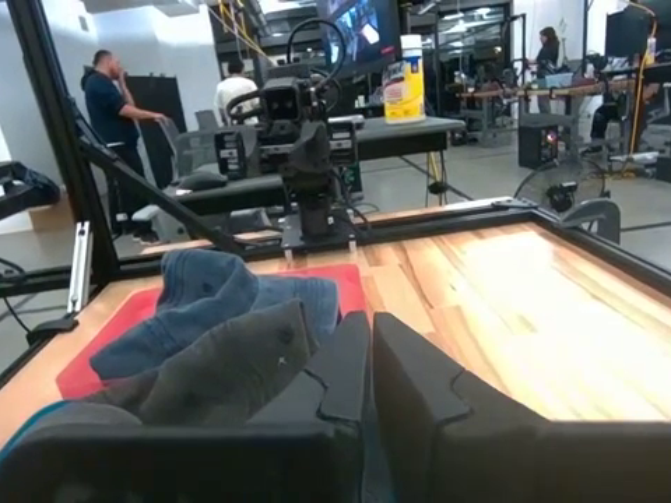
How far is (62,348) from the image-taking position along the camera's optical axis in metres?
0.554

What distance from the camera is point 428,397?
65mm

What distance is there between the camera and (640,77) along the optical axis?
3170 millimetres

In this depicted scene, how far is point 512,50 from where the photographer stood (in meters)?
4.450

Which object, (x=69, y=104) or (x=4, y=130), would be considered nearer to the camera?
(x=69, y=104)

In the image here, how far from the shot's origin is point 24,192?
2.671ft

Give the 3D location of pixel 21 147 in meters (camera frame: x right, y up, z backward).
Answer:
(-2.677, 0.888, -3.812)

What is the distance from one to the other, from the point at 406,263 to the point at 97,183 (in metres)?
0.552

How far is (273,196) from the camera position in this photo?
1.029 metres

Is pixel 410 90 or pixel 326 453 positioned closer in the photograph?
pixel 326 453

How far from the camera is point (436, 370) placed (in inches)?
2.85

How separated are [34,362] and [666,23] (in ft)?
14.272

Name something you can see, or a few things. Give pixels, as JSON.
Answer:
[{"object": "person", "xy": [109, 98]}]

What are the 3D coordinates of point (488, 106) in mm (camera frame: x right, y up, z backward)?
(1550, 1466, -4592)

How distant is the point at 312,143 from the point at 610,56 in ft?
12.572

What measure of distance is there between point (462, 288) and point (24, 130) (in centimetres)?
441.4

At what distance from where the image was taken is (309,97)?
0.575 metres

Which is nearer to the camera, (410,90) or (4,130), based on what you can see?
(410,90)
